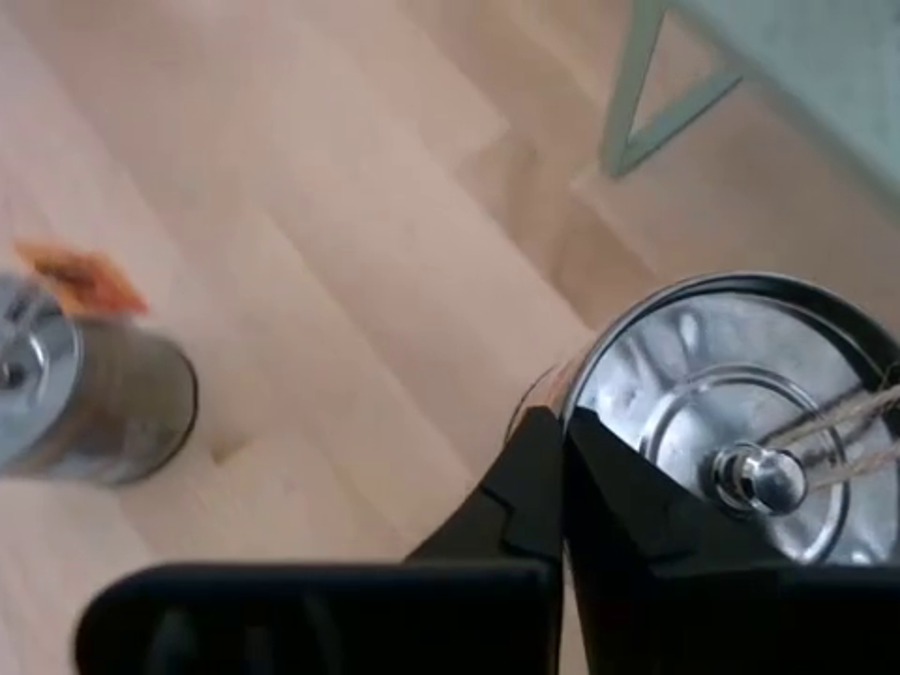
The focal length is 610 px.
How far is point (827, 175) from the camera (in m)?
0.352
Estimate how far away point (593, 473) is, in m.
0.080
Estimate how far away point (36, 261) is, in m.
0.231
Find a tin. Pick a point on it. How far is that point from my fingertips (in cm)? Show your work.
Where the fingertips would meet: pixel (565, 437), depth ~ 10.9 cm
Tin: pixel (87, 413), depth ~ 23.1 cm
Forward = object depth - fingertip depth = 23.1 - 10.9 = 12.2 cm
Right of the fingertips ~ -17.0 cm
Down from the fingertips ~ 1.2 cm
Straight-line distance = sqrt(forward**2 + right**2 + down**2) = sqrt(12.2**2 + (-17.0)**2 + 1.2**2) = 21.0 cm
